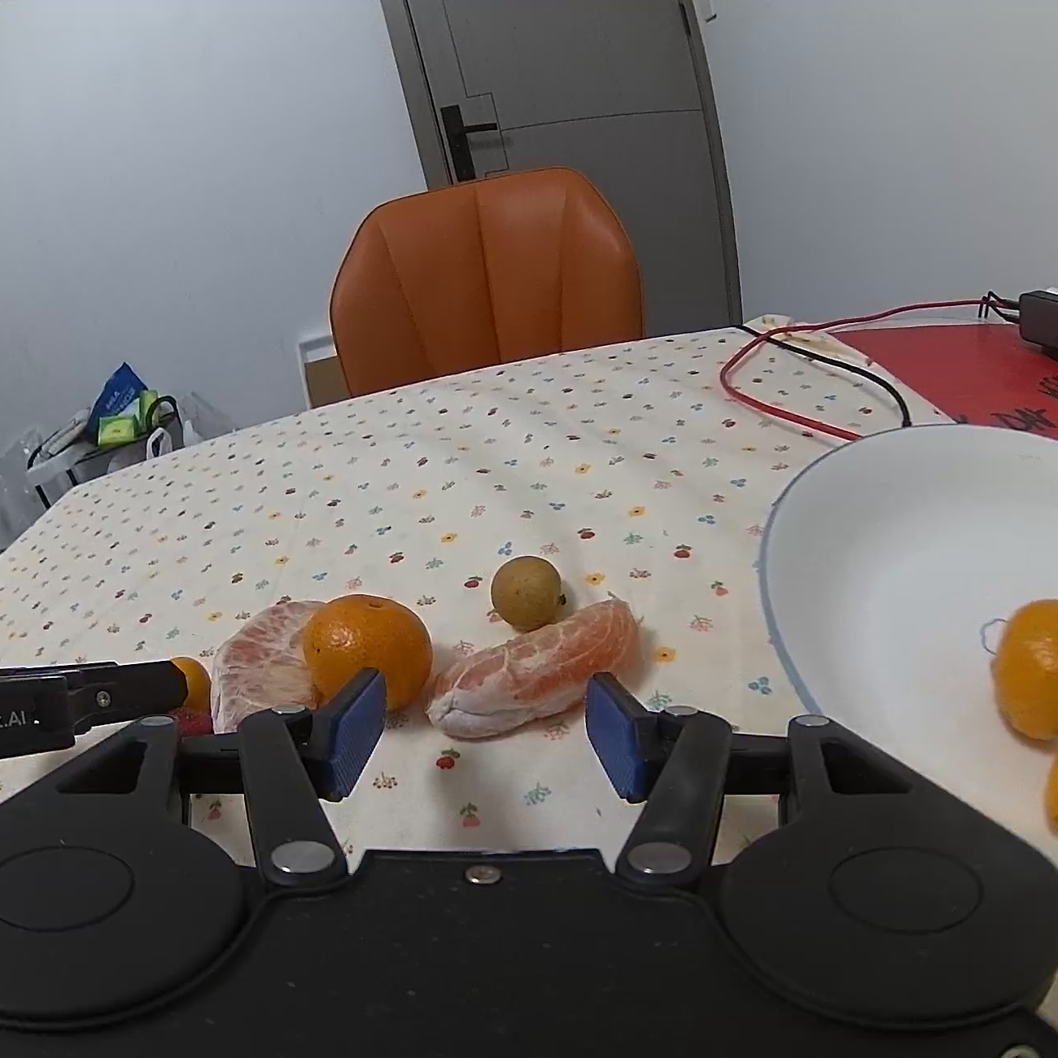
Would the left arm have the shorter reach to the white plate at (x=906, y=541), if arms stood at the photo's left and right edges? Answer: no
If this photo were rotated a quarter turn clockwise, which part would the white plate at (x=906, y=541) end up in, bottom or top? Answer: bottom
